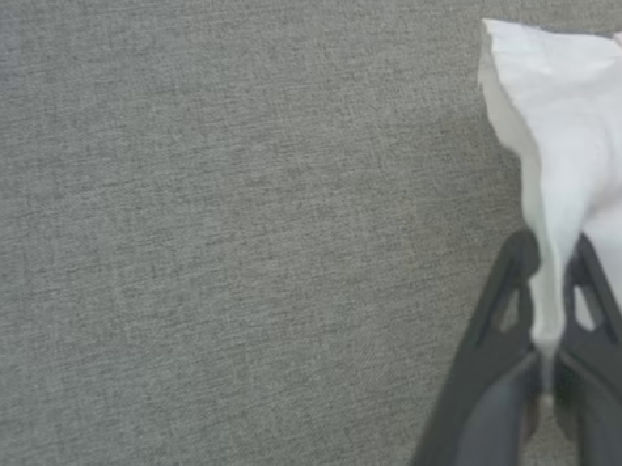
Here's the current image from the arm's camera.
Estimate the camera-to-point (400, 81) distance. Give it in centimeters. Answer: ~22.3 centimeters
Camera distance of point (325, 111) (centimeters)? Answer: ~22.2 centimeters
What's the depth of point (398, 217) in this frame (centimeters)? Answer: ~21.0 centimeters
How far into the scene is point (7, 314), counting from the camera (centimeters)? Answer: ~21.4 centimeters
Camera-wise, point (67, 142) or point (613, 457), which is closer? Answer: Point (613, 457)
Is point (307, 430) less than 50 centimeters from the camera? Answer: Yes
